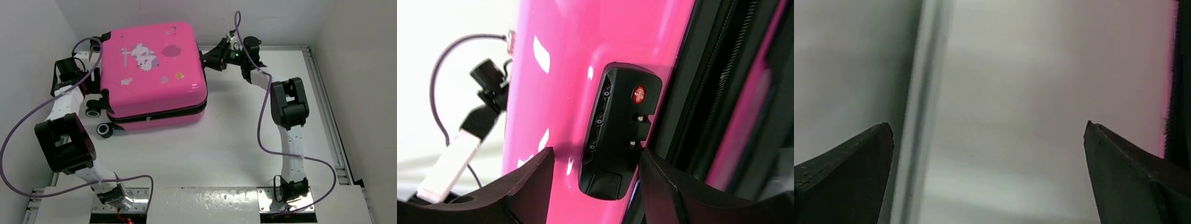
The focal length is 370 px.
1. fingertips—the metal rail @ (926, 95) distance in cm?
16.4
